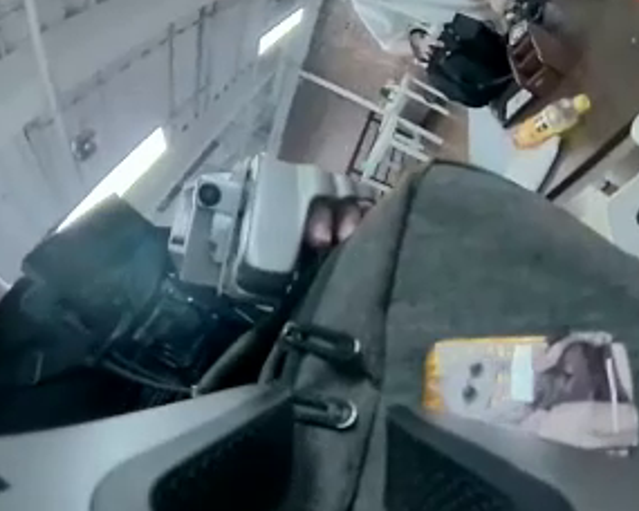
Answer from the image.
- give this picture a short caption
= grey bag seen up close in a tilted room
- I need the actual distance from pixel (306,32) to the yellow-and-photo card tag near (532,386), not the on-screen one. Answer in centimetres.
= 441.2
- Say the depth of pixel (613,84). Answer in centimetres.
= 46.6
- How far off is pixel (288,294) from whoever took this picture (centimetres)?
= 15.3
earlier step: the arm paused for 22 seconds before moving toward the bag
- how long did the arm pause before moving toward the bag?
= it paused for 22 seconds.
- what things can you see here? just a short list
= grey bag, zippers, photo card, bottle, ceiling lights
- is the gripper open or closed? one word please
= open
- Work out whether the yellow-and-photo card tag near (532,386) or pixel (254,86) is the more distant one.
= pixel (254,86)
